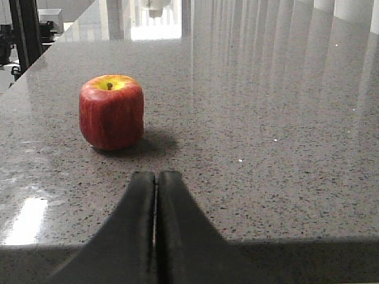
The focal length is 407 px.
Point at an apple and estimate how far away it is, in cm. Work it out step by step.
Pixel: (112, 113)
Endpoints: (111, 74), (111, 150)
Size in the image = 150 - 74 = 76 px
Physical size: about 7.7 cm
Distance from the camera = focal length * physical size / size in the image = 407 * 7.7 / 76 = 41.2 cm
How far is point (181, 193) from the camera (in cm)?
10.2
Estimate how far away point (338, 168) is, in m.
0.36
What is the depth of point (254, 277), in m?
0.07
